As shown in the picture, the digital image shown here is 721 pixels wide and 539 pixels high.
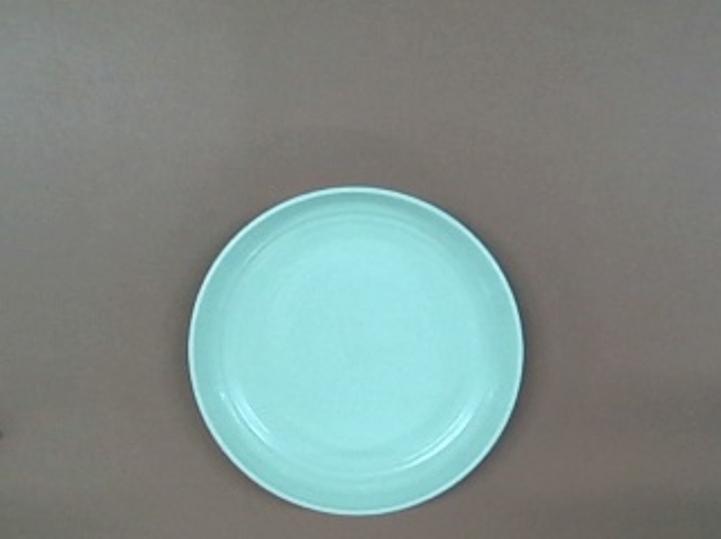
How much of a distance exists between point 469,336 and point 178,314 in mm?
179

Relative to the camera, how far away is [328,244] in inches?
20.56

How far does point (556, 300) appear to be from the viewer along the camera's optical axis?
527mm

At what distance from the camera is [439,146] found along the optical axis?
0.523m

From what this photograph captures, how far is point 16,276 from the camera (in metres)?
0.540

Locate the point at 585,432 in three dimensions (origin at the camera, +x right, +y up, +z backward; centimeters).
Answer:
(14.2, -10.3, -53.2)

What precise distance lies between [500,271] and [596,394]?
104mm

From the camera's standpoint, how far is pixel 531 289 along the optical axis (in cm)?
52.7

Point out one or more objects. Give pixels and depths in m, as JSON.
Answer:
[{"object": "green plate", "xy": [352, 352], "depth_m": 0.529}]

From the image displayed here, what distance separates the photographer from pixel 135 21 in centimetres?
52.4

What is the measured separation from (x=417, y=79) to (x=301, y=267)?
0.130m

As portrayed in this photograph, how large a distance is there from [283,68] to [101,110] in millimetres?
111

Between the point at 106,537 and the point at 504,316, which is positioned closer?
the point at 504,316

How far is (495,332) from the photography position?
0.516m

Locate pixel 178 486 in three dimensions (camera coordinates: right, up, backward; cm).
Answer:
(-11.6, -13.9, -54.8)

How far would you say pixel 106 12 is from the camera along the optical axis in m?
0.525

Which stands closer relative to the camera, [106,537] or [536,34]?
[536,34]
